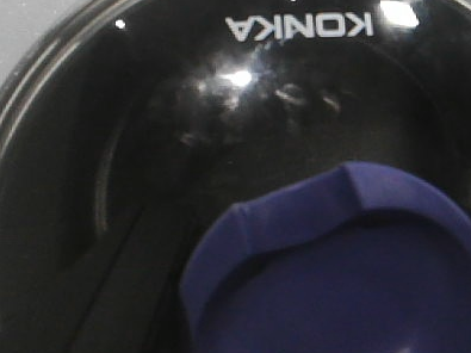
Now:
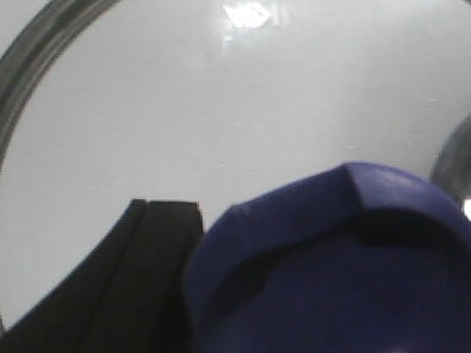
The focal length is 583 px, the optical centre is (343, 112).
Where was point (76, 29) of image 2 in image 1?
moved
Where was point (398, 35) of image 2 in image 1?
out of view
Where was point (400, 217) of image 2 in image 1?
on the gripper
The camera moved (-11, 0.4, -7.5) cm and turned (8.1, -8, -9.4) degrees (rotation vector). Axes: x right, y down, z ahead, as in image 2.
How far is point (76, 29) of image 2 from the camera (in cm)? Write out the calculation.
In image 1: it moved, so can't triangulate
Depth by eye ≈ 15.4 cm
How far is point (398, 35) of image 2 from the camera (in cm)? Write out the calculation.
In image 1: out of view, so can't triangulate
Depth by eye ≈ 31.8 cm
